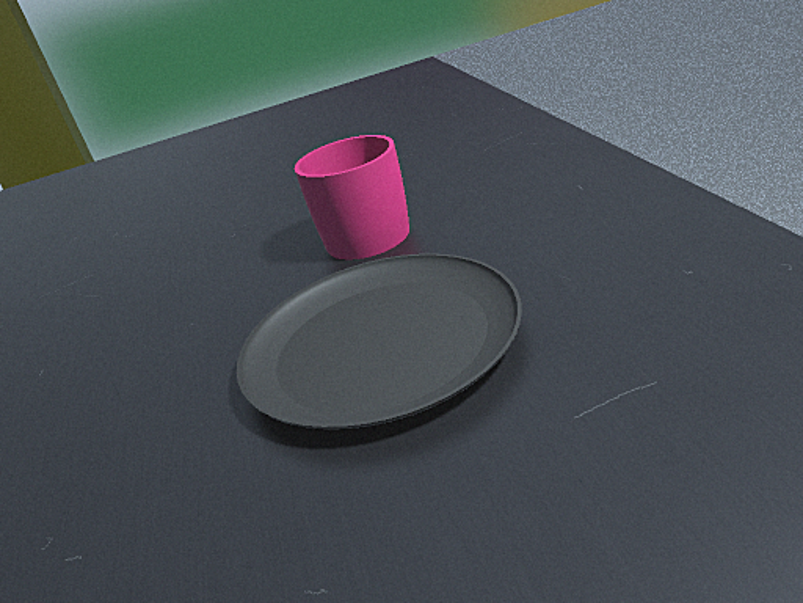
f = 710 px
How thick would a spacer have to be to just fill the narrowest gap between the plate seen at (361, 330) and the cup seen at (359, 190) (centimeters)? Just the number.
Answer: 3
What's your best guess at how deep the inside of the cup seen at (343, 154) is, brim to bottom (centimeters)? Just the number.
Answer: 5
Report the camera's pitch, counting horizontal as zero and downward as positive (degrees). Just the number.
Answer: 30
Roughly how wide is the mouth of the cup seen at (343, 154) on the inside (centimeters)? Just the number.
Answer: 6
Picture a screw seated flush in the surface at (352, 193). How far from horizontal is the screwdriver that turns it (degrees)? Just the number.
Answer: 1
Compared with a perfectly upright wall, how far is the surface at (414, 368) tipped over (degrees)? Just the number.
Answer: 90
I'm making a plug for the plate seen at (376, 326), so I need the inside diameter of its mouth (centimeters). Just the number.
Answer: 13
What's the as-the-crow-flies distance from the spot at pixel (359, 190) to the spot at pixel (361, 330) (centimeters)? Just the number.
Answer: 9
